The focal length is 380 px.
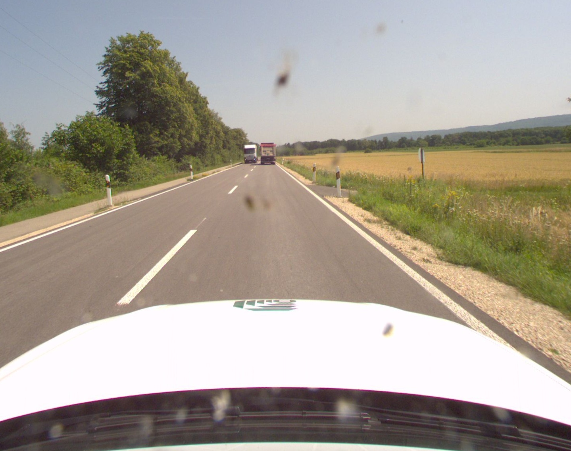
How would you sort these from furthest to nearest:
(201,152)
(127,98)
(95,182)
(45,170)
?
(201,152) > (127,98) > (95,182) > (45,170)

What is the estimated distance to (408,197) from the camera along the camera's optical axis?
38.5ft

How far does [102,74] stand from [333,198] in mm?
39882

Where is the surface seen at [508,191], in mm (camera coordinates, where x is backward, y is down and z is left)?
(-16610, -1485, -9138)

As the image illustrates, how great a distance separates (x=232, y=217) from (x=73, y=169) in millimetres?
14484

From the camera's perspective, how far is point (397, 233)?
314 inches

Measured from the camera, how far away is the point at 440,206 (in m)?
9.78

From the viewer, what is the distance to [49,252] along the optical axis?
6.69 meters

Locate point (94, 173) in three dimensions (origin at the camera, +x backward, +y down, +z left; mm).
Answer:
(-22669, -3060, 11795)

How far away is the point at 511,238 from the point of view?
6734mm

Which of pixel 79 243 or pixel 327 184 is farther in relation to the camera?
pixel 327 184

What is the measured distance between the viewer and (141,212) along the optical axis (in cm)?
1120

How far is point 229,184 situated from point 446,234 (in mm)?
16213

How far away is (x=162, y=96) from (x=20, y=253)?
37.5 m

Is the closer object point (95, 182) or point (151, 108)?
point (95, 182)

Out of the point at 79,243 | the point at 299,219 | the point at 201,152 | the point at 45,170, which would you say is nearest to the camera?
the point at 79,243

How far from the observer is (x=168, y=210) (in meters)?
11.6

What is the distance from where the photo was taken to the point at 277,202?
1253 cm

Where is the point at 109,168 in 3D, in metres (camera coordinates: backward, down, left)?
(-23.72, -3.56, 11.36)

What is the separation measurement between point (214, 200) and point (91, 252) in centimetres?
710

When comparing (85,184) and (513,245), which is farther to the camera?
(85,184)

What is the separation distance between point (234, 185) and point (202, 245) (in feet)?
44.5

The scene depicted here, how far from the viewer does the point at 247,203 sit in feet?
40.1
